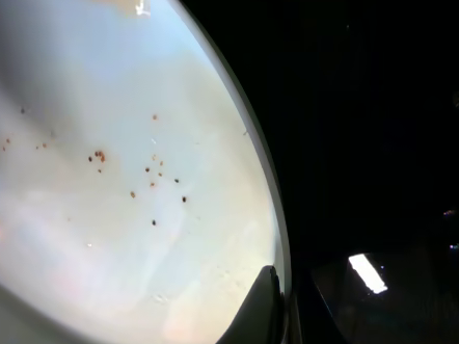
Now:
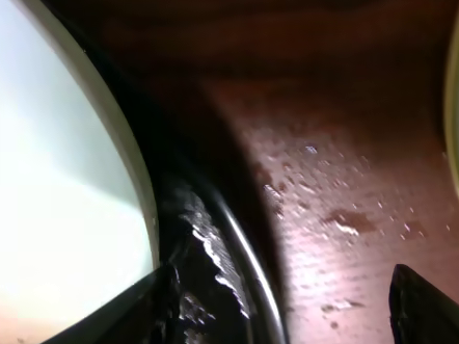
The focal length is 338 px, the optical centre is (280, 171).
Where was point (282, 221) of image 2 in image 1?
out of view
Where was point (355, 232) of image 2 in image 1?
out of view
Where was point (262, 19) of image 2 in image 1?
out of view
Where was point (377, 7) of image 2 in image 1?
out of view
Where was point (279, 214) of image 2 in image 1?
out of view
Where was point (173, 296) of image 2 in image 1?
on the gripper
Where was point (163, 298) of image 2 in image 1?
on the gripper
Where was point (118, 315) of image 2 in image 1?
on the gripper
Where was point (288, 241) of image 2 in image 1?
out of view
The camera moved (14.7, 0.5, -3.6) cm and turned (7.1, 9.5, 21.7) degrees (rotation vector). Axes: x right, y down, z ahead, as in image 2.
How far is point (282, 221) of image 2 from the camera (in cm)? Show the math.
Match in image 1: out of view, so can't triangulate
Depth ~ 13.2 cm
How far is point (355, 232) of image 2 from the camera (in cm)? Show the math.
Match in image 1: out of view, so can't triangulate
Depth ~ 13.4 cm
